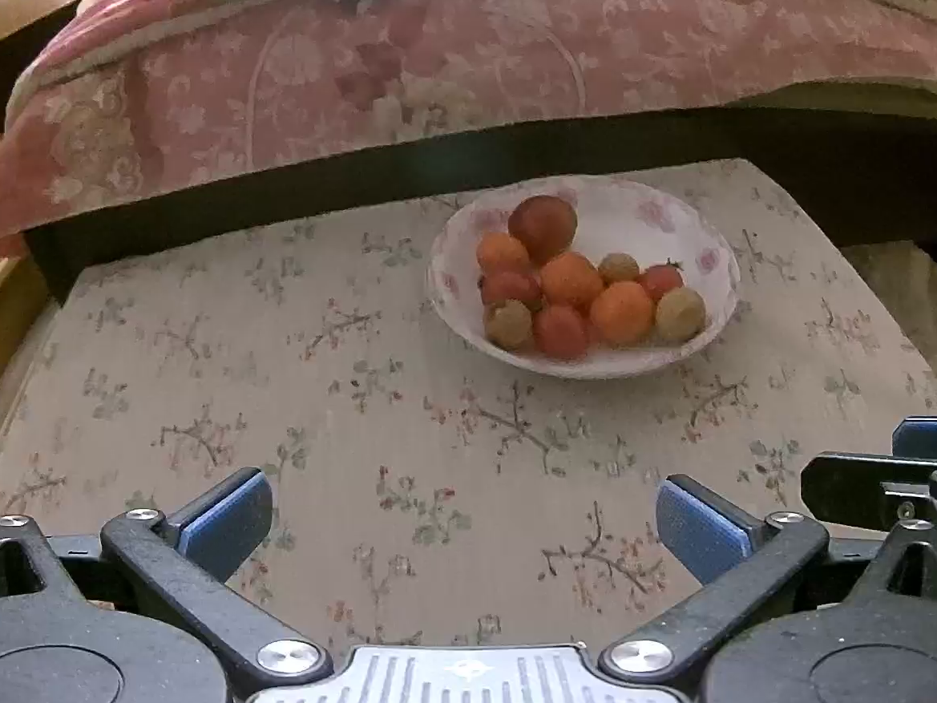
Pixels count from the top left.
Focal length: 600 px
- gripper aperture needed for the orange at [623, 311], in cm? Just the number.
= 3.4
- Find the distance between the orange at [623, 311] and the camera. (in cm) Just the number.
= 30.8
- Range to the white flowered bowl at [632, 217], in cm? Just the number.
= 39.2
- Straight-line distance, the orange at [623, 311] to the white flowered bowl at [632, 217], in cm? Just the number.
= 11.3
